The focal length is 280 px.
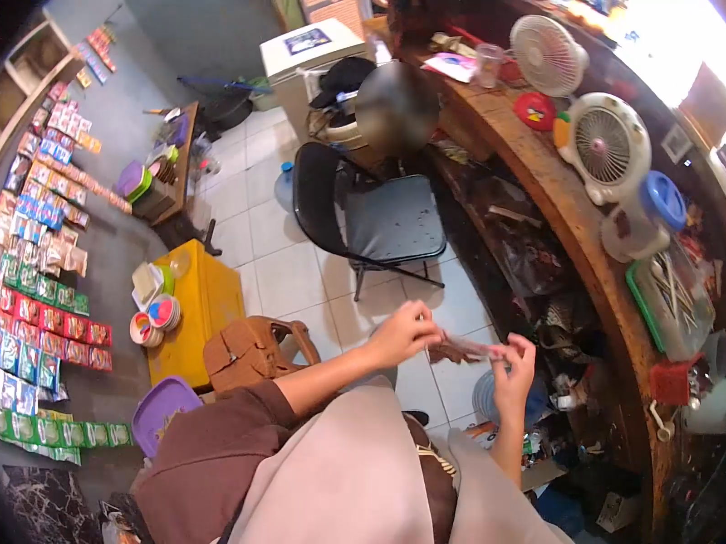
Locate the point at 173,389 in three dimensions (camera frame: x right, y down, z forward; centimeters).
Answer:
(-65.1, 39.2, 72.8)

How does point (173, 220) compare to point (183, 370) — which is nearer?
point (183, 370)

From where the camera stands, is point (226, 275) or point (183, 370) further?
point (226, 275)

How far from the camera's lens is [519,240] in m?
0.834

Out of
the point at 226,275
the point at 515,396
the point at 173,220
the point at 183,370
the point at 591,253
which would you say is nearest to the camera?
the point at 515,396

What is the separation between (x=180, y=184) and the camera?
1465 millimetres

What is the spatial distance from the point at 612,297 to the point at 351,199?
3.570 feet

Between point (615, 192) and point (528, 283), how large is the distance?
0.447m

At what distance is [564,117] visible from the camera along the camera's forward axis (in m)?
0.519

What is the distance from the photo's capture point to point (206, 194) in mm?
2051

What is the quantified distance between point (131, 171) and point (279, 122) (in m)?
1.358

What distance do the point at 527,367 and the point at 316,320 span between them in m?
1.277

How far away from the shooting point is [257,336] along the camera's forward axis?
97.1cm

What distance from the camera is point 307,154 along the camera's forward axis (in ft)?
2.811

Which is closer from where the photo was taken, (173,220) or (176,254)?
(176,254)

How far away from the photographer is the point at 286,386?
0.373 meters

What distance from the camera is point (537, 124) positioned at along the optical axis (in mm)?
602

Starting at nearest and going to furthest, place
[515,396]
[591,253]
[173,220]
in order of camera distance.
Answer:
[515,396], [591,253], [173,220]

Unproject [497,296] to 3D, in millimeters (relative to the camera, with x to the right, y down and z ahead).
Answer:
(694, 124, 1327)

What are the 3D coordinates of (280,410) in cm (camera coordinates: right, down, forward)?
(-11.6, 19.2, 34.3)

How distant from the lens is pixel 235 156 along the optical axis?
6.835 feet

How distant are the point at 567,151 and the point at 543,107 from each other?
170 millimetres

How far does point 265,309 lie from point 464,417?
127.0 centimetres
